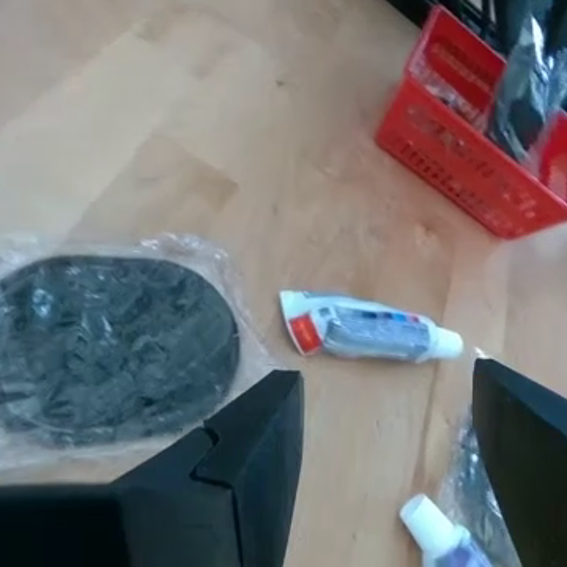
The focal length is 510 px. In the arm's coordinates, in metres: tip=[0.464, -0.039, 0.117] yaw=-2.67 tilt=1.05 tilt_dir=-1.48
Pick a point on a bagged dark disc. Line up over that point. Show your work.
Bagged dark disc: pixel (101, 345)
Where the gripper would land: (199, 484)
Gap right in the image ≈ -0.047 m
Gap up in the image ≈ 0.042 m
Image right, in the arm's axes = (cos(yaw), sin(yaw)) = (cos(-2.67), sin(-2.67)) = (-0.891, -0.454)
Image up, in the arm's axes = (-sin(yaw), cos(yaw)) = (0.454, -0.891)
Move = gap right × image right + gap up × image up = -0.047 × (-0.891, -0.454) + 0.042 × (0.454, -0.891) = (0.061, -0.016) m
Target = tip + move = (0.464, -0.039) + (0.061, -0.016) = (0.525, -0.055) m
Length of the move = √(0.061² + (-0.016)²) = 0.063 m
Lined up before moving (within 0.02 m)? 0.063 ≥ 0.02, so no
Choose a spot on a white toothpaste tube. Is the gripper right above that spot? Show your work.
White toothpaste tube: pixel (342, 325)
Where the gripper would land: (199, 484)
Gap right in the image ≈ 0.052 m
Gap up in the image ≈ 0.075 m
Image right, in the arm's axes = (cos(yaw), sin(yaw)) = (cos(-2.67), sin(-2.67)) = (-0.891, -0.454)
Image up, in the arm's axes = (-sin(yaw), cos(yaw)) = (0.454, -0.891)
Move = gap right × image right + gap up × image up = 0.052 × (-0.891, -0.454) + 0.075 × (0.454, -0.891) = (-0.012, -0.090) m
Target = tip + move = (0.464, -0.039) + (-0.012, -0.090) = (0.452, -0.129) m
Length of the move = √((-0.012)² + (-0.090)²) = 0.091 m
Lined up (within 0.02 m)? 0.091 ≥ 0.02, so no
